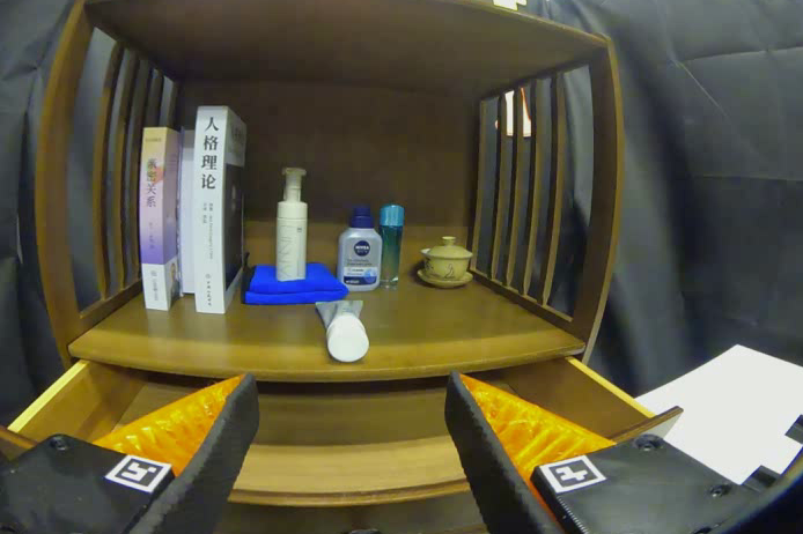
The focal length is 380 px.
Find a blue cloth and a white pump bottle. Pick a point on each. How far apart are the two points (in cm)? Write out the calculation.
Blue cloth: at (318, 288), depth ≈ 48.9 cm
White pump bottle: at (292, 209), depth ≈ 52.4 cm
Gap across the image ≈ 12.7 cm
Depth gap = 52.4 − 48.9 = 3.5 cm
Distance = √(gap across the image² + depth gap²) = √(12.7² + 3.5²) = 13.2 cm
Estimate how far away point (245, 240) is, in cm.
62.2
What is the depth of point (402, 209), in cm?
56.4
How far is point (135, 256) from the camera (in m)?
0.45
